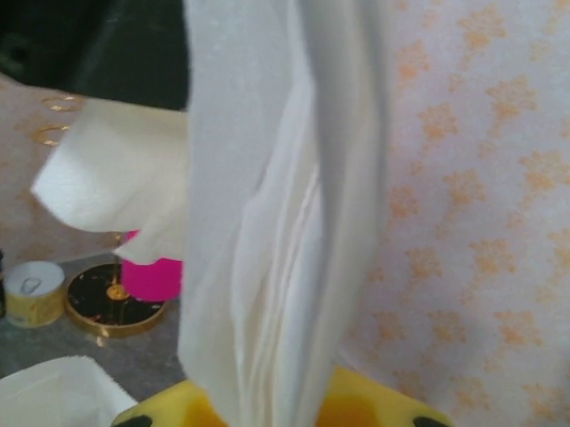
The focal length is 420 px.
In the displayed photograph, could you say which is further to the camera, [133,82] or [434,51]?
[434,51]

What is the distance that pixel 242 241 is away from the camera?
62 millimetres

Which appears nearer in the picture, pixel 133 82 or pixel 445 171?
pixel 133 82

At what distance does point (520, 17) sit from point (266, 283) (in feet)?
1.78

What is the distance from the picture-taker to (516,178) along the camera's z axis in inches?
19.64

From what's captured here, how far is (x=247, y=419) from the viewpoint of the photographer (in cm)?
6.4

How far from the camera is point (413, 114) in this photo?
22.78 inches

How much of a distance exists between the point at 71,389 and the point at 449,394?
0.52m

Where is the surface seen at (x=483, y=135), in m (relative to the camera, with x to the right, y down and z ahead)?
(0.247, -0.097, 0.518)

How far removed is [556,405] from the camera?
1.645 feet

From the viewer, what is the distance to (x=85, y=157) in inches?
4.47

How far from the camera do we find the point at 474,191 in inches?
21.06

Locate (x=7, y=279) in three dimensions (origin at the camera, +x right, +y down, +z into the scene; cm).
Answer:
(-38.6, 9.2, 57.2)

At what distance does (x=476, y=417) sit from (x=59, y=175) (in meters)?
0.64

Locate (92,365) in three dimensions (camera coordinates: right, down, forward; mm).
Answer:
(-123, 97, 262)

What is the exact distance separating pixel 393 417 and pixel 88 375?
10.13 inches

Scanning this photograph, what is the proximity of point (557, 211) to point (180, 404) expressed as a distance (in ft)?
1.72

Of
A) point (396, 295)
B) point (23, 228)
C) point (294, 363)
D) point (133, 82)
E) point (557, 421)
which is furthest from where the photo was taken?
point (23, 228)

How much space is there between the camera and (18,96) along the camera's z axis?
0.61m

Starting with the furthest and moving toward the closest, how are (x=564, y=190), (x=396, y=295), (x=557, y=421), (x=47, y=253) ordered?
(x=47, y=253), (x=396, y=295), (x=557, y=421), (x=564, y=190)

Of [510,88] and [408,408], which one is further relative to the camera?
[510,88]

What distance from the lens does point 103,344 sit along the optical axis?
1.953 feet

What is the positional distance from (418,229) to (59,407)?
0.48m
